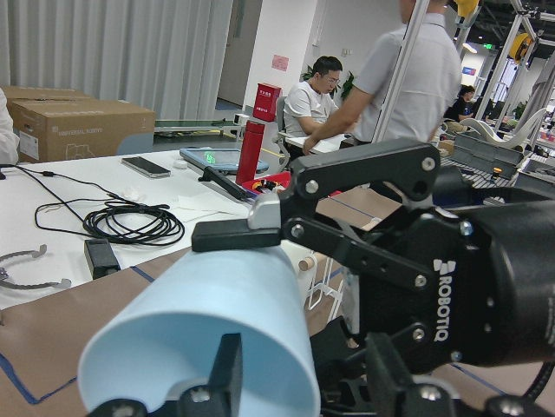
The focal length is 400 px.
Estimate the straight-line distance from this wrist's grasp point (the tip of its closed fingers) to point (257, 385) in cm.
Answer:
2.7

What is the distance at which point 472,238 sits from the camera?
17.7 centimetres

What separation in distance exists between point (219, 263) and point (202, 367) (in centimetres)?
4.8

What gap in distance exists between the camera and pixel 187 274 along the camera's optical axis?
0.15 m

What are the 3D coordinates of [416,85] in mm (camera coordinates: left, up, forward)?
(-527, 479, 1547)

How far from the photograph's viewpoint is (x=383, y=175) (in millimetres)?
167

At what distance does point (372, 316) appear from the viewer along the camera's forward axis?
182 mm

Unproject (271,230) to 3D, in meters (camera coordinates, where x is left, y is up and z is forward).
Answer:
(0.003, -0.009, 0.170)

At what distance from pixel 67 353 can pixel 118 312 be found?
3.81 inches

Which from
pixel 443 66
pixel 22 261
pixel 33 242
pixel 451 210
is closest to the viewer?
pixel 451 210

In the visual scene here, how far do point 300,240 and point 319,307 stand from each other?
1.841 feet

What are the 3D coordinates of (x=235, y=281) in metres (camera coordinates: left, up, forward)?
(0.016, -0.026, 0.143)

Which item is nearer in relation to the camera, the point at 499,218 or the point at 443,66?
the point at 499,218

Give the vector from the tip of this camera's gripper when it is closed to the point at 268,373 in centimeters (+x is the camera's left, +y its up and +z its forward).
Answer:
(1.7, -0.9, 0.3)

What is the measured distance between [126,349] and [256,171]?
4.332 feet

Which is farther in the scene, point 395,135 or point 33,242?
point 395,135

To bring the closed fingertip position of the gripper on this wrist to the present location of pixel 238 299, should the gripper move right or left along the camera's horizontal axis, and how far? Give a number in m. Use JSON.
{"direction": "left", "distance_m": 0.026}

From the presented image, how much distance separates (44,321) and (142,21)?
3.85m

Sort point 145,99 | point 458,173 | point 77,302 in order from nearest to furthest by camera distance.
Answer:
1. point 458,173
2. point 77,302
3. point 145,99

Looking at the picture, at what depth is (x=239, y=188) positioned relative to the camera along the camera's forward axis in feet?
4.24

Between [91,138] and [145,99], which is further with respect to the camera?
[145,99]

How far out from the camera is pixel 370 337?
15.0cm

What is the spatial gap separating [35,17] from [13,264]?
3087 mm

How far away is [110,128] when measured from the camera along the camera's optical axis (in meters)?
2.95

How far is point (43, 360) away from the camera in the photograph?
47.7cm

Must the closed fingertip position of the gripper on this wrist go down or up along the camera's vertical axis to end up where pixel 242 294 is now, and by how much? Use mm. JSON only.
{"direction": "up", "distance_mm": 29}

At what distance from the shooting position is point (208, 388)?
112mm
